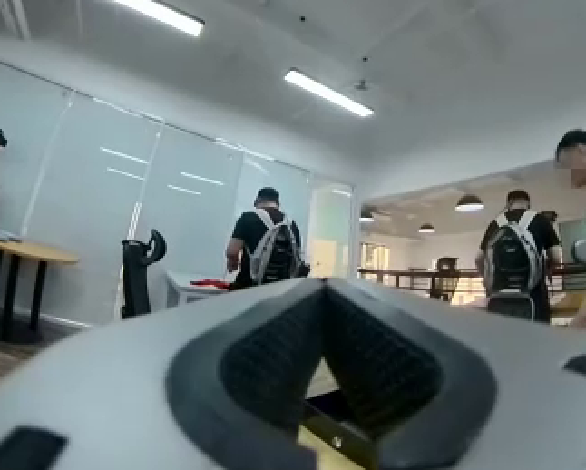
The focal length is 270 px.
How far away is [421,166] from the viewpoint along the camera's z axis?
346.5 cm

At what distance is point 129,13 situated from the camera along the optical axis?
2.31m

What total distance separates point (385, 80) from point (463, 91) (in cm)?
112.7

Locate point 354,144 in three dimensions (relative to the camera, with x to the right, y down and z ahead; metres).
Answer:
(1.042, -1.499, 4.354)

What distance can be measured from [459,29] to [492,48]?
1.938ft

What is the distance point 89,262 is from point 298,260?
2.08 m

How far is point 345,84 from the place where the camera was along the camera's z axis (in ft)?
10.89

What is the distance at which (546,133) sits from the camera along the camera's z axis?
2.08 meters

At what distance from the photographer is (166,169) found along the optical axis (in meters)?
2.85

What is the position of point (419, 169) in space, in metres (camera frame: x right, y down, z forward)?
(1.761, -0.837, 3.480)

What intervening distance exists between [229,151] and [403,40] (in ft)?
8.45

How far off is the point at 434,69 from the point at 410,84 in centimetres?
44.1

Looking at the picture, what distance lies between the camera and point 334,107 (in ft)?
13.39

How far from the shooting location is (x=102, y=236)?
2554 millimetres

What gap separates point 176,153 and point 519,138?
3.91 m

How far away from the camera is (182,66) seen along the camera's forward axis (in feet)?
9.25

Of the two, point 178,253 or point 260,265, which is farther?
point 178,253

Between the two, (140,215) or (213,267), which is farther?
(213,267)

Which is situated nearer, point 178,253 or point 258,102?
point 178,253

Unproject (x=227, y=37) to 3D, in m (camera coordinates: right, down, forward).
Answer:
(-0.851, -2.298, 2.668)

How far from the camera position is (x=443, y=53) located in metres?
2.61
